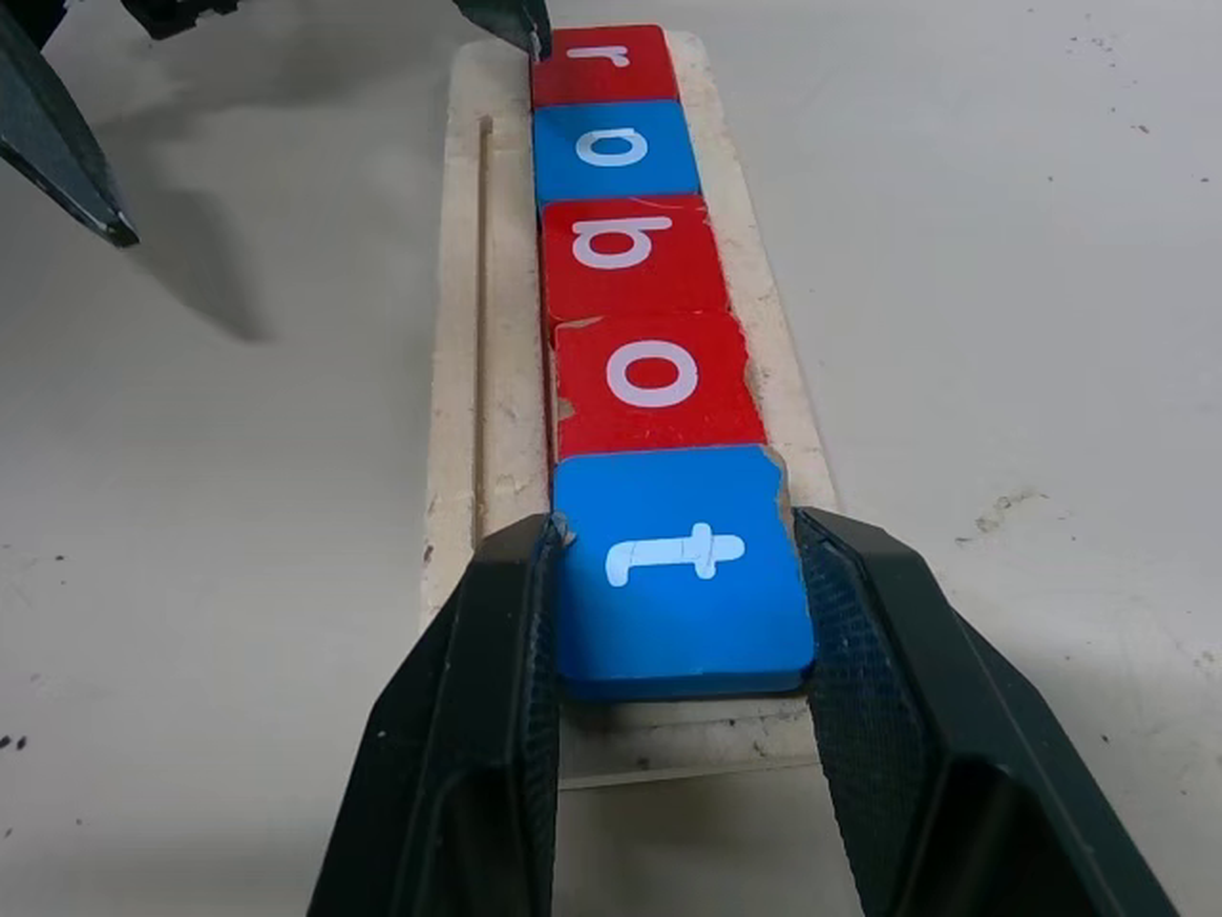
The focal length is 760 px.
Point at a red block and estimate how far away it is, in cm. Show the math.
Position in the image: (608, 62)
Endpoints: (532, 69), (671, 62)
Span in the image = √((671 − 532)² + (69 − 62)²) = 139 px
Physical span ≈ 3.1 cm
Depth = focal length × physical span / span in the image = 760 × 3.1 / 139 = 16.9 cm
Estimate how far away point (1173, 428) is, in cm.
12.3
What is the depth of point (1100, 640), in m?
0.10
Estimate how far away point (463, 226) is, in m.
0.15
